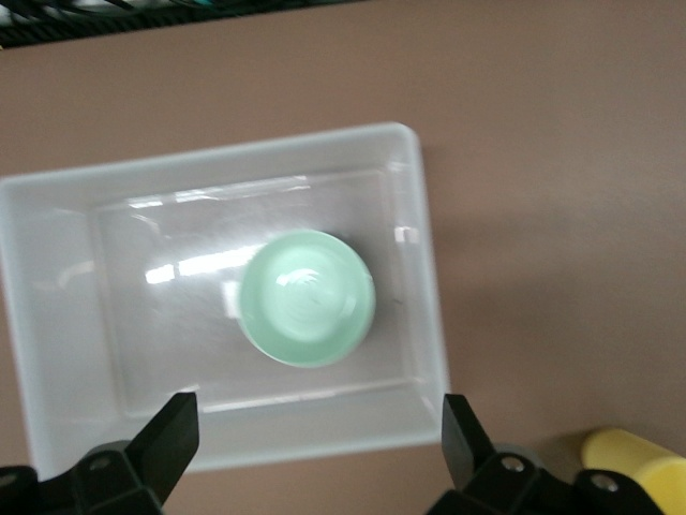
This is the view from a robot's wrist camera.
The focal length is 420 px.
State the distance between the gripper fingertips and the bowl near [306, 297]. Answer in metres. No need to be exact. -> 0.25 metres.
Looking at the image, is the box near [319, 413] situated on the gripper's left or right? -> Left.
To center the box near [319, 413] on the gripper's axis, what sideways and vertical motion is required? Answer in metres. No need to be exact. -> 0.01 metres to the left, 0.10 metres down.
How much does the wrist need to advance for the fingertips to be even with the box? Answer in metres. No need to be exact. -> 0.21 metres.
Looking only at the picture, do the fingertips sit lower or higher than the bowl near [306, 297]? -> Lower.
